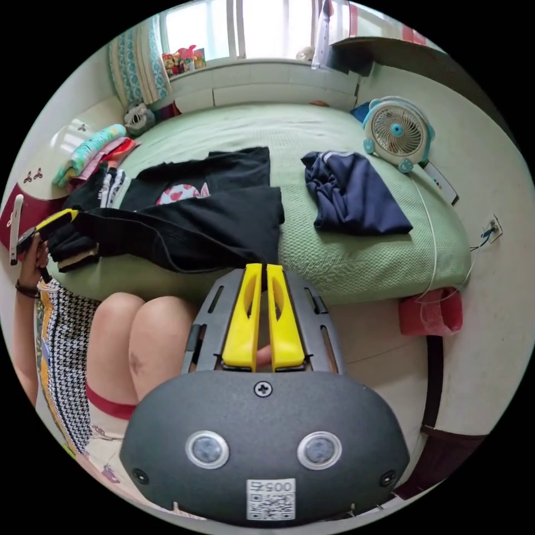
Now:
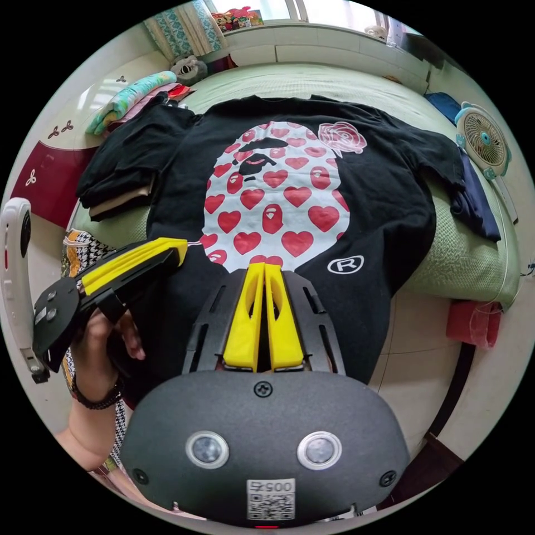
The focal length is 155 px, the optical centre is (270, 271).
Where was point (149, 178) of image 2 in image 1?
[95, 242]
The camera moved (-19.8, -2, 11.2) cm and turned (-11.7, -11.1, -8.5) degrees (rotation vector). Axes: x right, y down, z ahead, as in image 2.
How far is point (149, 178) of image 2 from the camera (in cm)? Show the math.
Same point in image 1: (95, 242)
Lens distortion: too large to triangulate
Depth by eye ~ 28.6 cm
